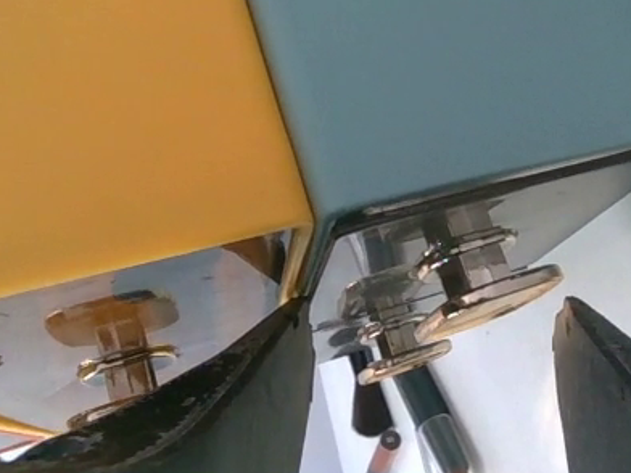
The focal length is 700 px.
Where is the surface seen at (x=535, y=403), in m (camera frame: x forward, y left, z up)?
(0.224, -0.073, -0.056)

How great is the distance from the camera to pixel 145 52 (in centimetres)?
10.6

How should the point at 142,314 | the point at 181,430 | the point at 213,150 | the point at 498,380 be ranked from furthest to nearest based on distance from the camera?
the point at 498,380, the point at 142,314, the point at 213,150, the point at 181,430

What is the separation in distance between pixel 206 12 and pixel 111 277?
0.042 m

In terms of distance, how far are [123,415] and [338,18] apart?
0.216ft

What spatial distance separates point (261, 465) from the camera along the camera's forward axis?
10.4 cm

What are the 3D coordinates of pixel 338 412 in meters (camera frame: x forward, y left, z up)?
(0.655, -0.024, -0.164)

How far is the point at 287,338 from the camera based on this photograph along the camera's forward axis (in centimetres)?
12.3

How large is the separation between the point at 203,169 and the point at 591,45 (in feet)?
0.230

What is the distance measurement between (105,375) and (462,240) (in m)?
0.079

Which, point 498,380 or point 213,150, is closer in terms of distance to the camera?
point 213,150

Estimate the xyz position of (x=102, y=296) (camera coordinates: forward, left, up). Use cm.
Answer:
(10.9, 3.1, -0.9)

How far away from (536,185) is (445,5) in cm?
3.4

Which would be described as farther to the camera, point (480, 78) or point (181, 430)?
point (480, 78)

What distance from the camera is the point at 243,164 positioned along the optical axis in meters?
0.104

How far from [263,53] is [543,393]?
0.510 ft

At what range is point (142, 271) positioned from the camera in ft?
0.333

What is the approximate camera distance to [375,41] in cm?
11.1

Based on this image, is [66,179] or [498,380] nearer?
[66,179]

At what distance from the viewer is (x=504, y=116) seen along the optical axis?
11.0cm

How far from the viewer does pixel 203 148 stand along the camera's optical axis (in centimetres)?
10.3

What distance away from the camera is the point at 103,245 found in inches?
3.86

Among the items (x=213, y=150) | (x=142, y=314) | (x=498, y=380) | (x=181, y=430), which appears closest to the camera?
(x=181, y=430)
